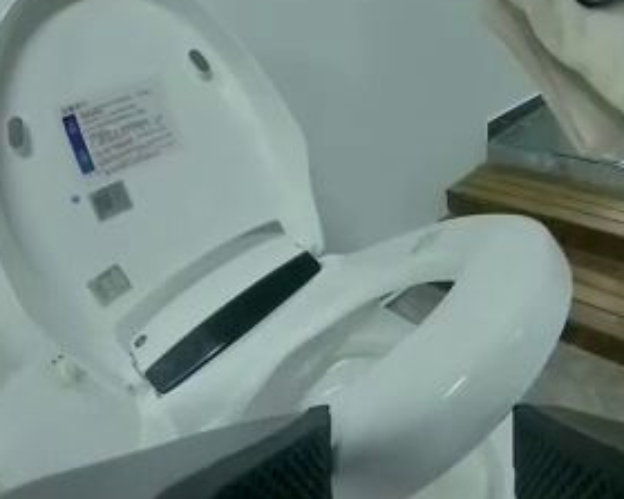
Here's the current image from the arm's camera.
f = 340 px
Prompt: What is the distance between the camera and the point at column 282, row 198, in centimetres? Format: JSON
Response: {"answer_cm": 57.8}

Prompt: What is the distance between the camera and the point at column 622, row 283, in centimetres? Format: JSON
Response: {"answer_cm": 71.6}

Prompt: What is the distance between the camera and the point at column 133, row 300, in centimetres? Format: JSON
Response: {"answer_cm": 47.1}

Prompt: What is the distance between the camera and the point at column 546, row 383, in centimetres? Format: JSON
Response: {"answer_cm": 69.3}

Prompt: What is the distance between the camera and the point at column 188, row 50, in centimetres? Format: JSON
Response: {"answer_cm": 47.2}

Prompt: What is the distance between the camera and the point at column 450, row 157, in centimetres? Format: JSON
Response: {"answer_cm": 121.6}

